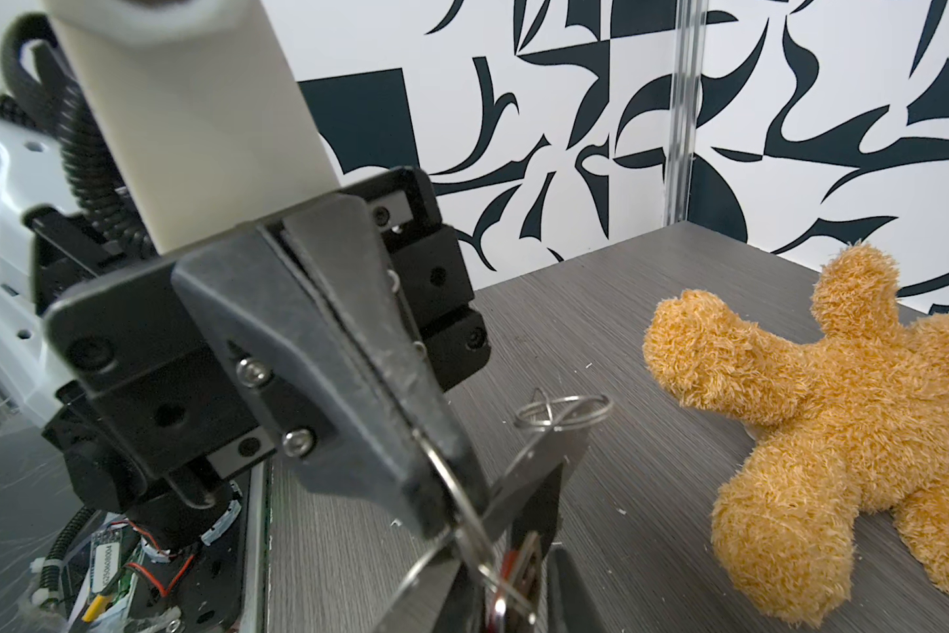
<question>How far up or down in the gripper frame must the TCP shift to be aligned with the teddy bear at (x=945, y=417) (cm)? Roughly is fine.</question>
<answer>Go 10 cm down.</answer>
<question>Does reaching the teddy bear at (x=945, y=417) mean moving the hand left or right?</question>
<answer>I'd say right.</answer>
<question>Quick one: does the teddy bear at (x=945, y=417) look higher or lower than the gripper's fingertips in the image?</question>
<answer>In the image, the teddy bear at (x=945, y=417) appears higher than the gripper's fingertips.</answer>
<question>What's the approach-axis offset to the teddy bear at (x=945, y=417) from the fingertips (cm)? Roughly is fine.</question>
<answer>17 cm more.</answer>
